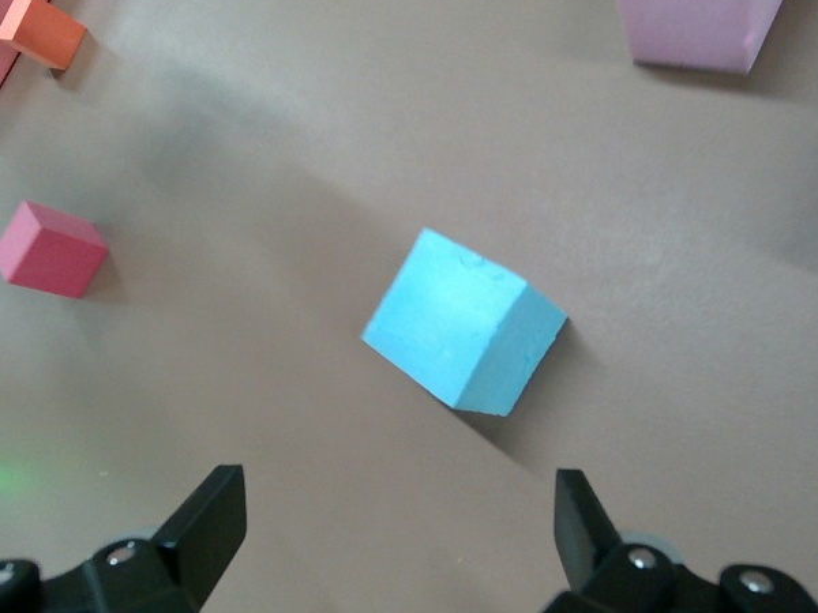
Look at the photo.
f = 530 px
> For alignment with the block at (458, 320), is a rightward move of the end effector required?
yes
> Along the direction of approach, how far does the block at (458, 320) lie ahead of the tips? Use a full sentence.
Moving straight along its axis, the tool tip reaches the level of the block at (458, 320) after 6.9 cm.
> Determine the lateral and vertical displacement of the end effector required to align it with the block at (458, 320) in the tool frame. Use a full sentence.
The alignment correction needed for the block at (458, 320) in the gripper frame is 2.0 cm right and 3.8 cm up.
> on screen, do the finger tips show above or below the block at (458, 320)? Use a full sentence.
The finger tips appear below the block at (458, 320) in the photo.
